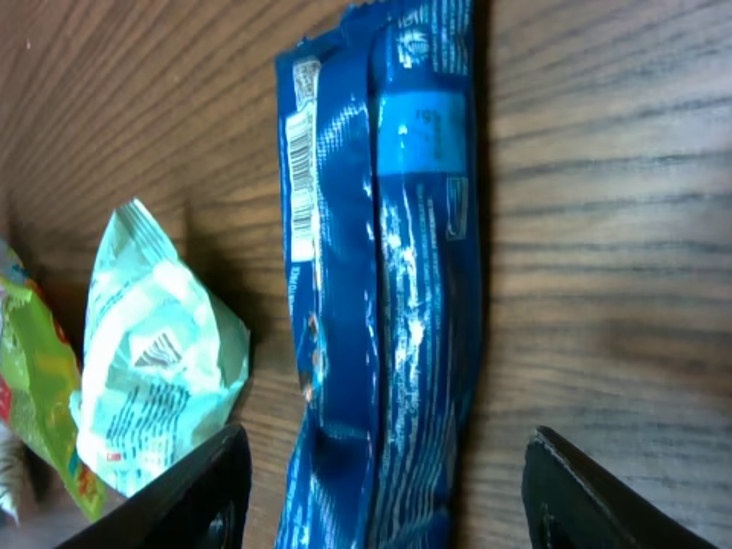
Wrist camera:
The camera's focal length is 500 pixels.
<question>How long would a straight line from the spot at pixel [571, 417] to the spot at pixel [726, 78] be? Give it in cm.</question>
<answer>About 8.0 cm, straight-line.</answer>
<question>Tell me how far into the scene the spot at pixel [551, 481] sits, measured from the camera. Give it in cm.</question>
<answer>I'd say 7.9 cm.</answer>
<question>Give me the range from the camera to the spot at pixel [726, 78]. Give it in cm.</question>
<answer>9.0 cm.</answer>
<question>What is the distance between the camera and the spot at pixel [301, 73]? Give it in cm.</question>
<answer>12.0 cm.</answer>
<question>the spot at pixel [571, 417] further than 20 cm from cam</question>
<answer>No.</answer>
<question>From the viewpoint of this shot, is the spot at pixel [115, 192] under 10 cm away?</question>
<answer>No.</answer>
